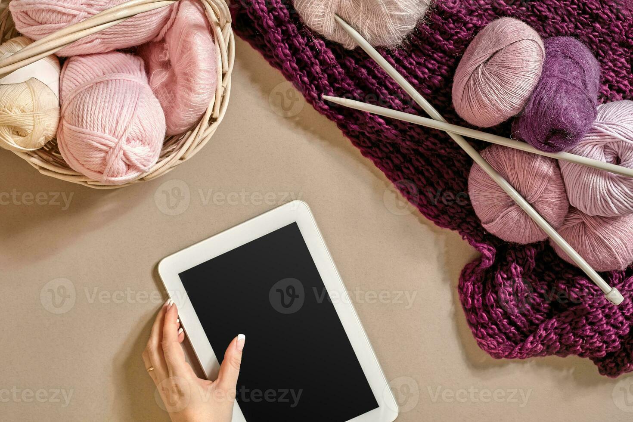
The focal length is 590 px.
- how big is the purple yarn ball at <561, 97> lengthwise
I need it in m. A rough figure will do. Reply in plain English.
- The overall length of the purple yarn ball at <561, 97> works out to 0.11 m.
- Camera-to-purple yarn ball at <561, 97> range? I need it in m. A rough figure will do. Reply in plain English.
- From the look of it, the purple yarn ball at <561, 97> is 0.56 m from the camera.
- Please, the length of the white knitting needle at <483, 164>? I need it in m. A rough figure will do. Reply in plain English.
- The real-world length of the white knitting needle at <483, 164> comes to approximately 0.42 m.
